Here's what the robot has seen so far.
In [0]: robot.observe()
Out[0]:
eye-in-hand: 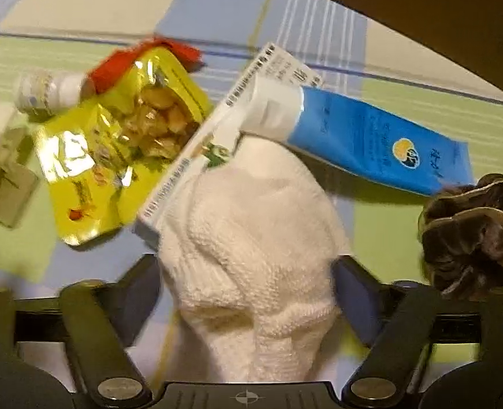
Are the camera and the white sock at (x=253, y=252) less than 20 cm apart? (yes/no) Yes.
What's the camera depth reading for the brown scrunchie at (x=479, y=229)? 16.1 cm.
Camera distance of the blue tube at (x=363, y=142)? 20.4 cm.
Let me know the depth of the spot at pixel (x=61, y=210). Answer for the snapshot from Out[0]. 21.0 cm.
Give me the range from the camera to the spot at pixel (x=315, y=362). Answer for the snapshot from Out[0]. 18.2 cm.
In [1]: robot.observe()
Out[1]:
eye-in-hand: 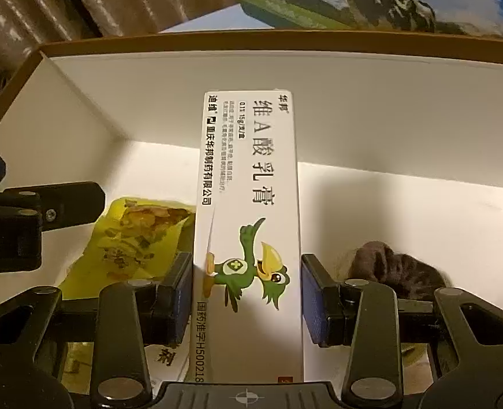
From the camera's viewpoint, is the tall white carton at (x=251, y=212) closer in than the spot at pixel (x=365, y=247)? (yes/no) Yes.
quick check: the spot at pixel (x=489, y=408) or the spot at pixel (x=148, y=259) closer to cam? The spot at pixel (x=489, y=408).
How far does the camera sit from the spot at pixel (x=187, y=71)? 24.1 cm.
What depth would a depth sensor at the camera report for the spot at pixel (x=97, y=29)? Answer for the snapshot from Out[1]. 137.0 cm.
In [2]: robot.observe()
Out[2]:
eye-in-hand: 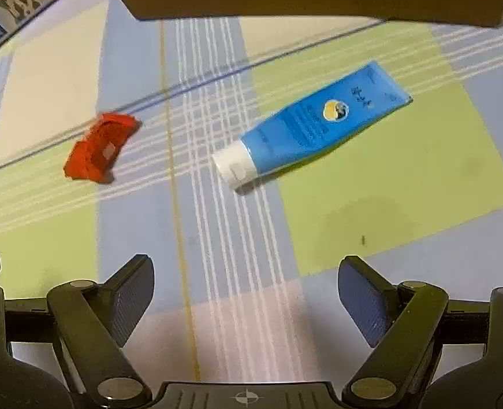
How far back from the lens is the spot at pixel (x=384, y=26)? 31.4 cm.
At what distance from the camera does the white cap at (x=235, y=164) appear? 28.0 cm.
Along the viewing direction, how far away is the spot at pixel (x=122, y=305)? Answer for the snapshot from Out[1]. 8.6 cm.
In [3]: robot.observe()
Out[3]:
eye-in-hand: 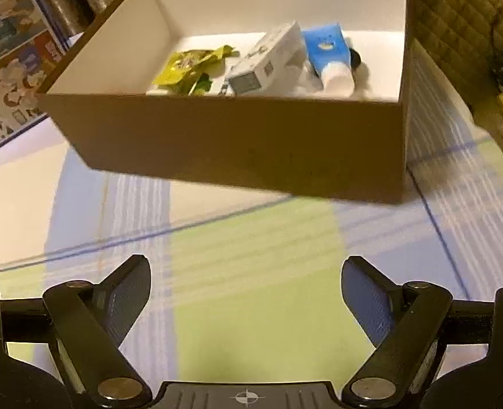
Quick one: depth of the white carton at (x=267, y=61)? 41.7 cm.
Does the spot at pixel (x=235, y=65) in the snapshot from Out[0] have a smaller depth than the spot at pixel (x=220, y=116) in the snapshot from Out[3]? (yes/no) Yes.
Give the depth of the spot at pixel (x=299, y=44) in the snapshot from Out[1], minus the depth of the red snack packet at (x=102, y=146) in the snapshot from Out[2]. -14.4 cm.
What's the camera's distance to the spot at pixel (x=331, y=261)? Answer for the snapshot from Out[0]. 13.8 cm.
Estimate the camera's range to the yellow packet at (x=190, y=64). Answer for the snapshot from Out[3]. 47.6 cm.
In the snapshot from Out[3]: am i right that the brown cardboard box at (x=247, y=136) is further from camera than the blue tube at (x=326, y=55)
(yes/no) No.
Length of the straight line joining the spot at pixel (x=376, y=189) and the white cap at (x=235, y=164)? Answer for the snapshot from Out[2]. 9.2 cm.
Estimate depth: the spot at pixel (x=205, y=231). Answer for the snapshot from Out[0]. 14.4 cm.
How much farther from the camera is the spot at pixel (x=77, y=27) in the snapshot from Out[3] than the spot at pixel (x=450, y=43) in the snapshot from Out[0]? 124.3 cm.
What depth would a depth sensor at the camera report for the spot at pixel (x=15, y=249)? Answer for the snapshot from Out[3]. 43.5 cm.
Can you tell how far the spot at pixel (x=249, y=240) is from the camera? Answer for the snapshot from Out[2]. 28.5 cm.
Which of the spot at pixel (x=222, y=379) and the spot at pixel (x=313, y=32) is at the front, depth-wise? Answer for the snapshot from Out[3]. The spot at pixel (x=222, y=379).
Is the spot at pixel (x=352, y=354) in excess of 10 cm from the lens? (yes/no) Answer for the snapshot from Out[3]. Yes.
